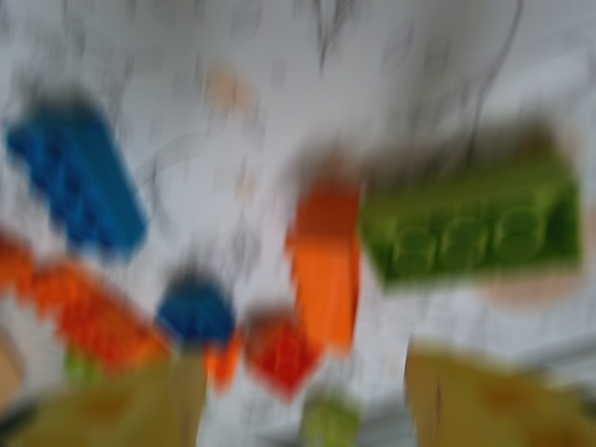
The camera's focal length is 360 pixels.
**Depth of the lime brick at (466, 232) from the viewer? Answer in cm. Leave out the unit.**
12

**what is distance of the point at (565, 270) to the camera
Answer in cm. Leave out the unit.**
14

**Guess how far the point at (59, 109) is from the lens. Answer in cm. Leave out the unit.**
15

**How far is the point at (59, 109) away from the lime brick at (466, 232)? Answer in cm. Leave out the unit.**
16

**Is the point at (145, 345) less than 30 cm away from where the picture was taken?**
Yes.

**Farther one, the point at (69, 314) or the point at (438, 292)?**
point at (69, 314)

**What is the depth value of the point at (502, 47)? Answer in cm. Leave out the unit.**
10

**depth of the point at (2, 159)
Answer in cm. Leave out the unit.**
17

